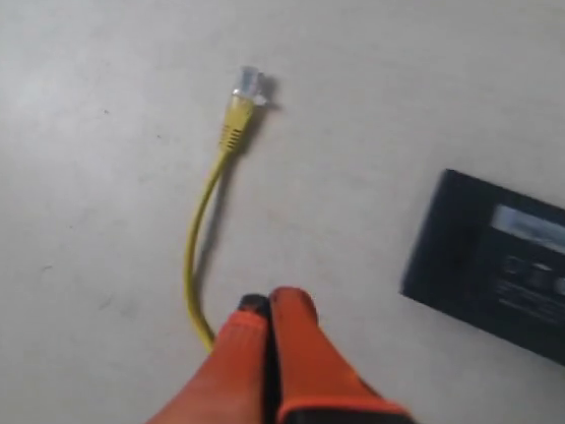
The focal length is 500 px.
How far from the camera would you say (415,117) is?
21.9cm

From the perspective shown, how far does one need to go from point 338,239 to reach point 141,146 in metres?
0.106

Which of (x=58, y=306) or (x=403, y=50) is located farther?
(x=58, y=306)

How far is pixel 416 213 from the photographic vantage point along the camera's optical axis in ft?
0.709

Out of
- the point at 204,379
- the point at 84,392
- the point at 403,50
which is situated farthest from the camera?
the point at 84,392

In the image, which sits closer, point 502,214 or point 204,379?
point 204,379

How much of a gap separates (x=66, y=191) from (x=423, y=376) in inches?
7.44

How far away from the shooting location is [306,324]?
9.9cm

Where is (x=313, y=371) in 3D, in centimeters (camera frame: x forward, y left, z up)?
(8.3, -0.5, -2.6)

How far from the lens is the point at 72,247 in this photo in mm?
250

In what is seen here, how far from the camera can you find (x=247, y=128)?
0.763ft

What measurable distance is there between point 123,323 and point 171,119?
10.2 centimetres

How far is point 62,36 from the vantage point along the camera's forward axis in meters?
0.255

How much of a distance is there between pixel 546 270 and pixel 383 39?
0.382 feet

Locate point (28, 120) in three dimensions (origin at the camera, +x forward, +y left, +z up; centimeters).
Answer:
(25.8, 13.2, 4.8)

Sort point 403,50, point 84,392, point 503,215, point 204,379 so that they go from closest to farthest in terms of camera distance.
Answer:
point 204,379 → point 503,215 → point 403,50 → point 84,392

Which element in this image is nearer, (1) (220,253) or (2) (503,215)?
(2) (503,215)

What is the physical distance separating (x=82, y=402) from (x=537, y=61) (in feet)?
0.843

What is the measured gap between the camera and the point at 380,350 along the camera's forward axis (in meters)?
0.217

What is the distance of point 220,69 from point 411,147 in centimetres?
9.6

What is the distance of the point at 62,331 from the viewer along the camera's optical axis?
250mm

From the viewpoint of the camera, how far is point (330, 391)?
0.253 ft

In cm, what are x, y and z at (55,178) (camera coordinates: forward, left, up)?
(25.3, 11.6, 1.7)
